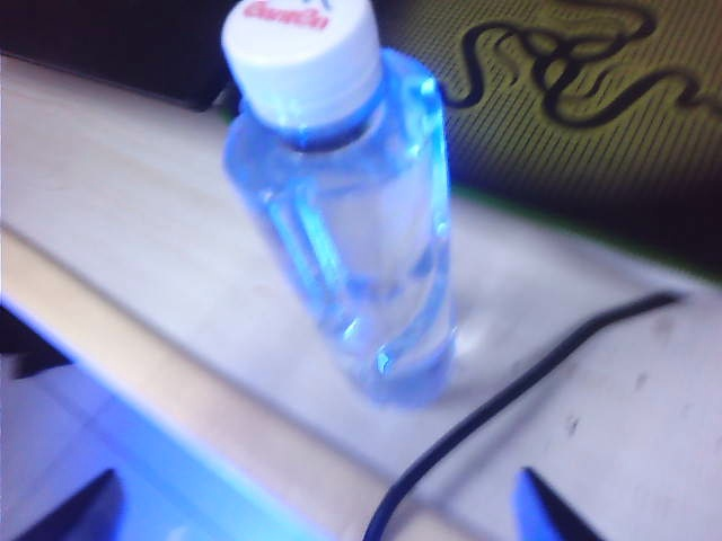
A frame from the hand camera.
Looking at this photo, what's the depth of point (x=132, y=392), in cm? 26.2cm
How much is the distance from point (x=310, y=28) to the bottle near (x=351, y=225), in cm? 4.4cm
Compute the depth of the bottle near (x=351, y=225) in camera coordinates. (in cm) 12.4cm
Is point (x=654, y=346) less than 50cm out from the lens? yes
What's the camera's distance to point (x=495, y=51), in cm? 26.0cm
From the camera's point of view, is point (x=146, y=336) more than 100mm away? yes
